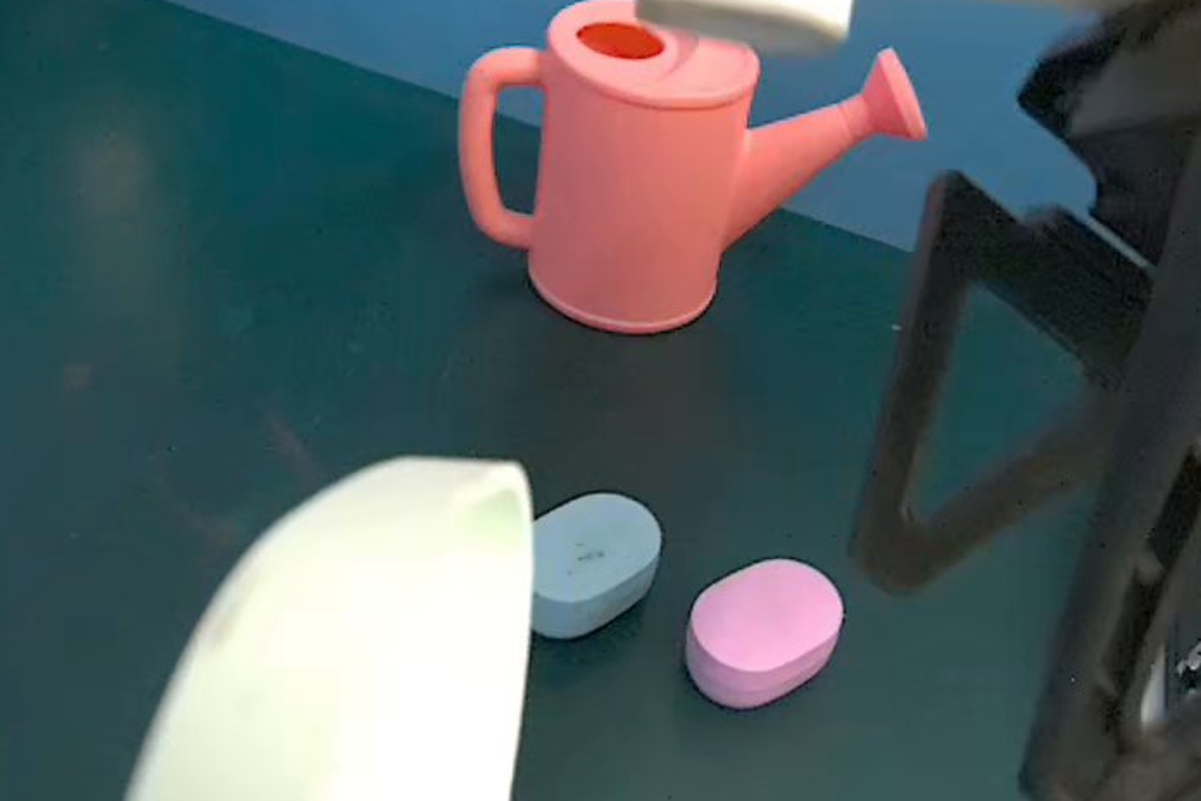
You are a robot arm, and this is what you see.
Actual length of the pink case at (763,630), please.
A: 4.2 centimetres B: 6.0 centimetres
B
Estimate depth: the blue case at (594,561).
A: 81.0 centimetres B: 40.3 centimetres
B
